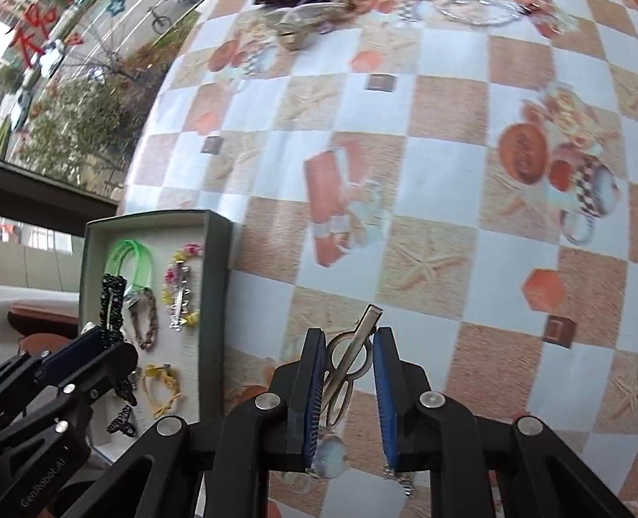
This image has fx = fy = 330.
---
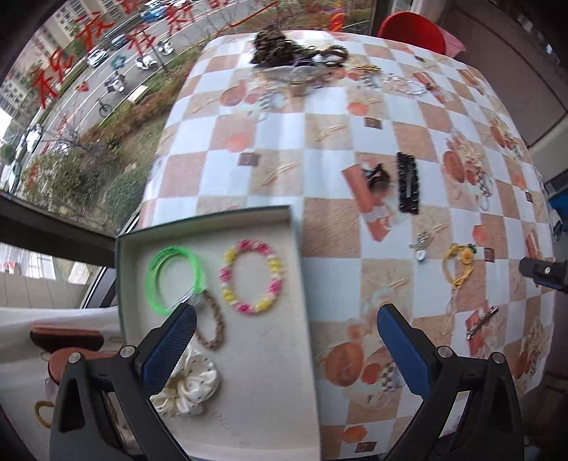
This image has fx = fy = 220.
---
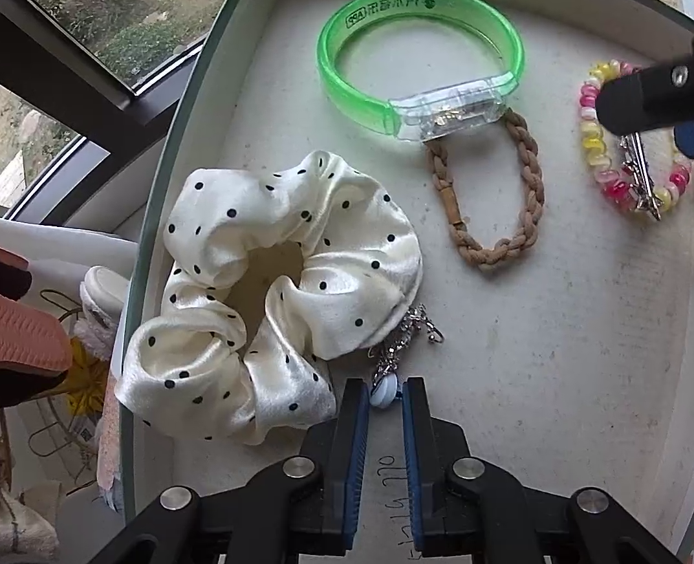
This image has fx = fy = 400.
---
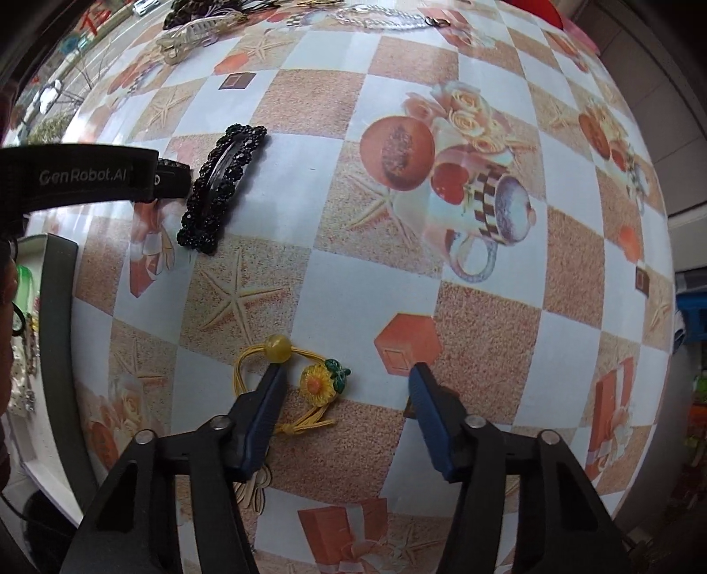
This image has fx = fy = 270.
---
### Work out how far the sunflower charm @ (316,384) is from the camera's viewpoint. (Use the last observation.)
12 cm.

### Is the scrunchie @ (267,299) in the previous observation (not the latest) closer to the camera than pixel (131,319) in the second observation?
Yes.

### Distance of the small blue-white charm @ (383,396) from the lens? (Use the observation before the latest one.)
13 cm.

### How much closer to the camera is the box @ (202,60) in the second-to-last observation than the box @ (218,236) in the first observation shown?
15 cm.

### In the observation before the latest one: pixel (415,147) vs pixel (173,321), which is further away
Pixel (415,147).

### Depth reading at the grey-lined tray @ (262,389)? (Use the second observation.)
20 cm.

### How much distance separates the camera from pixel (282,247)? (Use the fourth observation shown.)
13 cm.

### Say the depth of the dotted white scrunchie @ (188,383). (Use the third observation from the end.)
18 cm.

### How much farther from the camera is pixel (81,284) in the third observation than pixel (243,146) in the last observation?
38 cm.

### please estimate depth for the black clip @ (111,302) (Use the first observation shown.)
16 cm.

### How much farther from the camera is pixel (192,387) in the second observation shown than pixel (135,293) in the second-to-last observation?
7 cm.

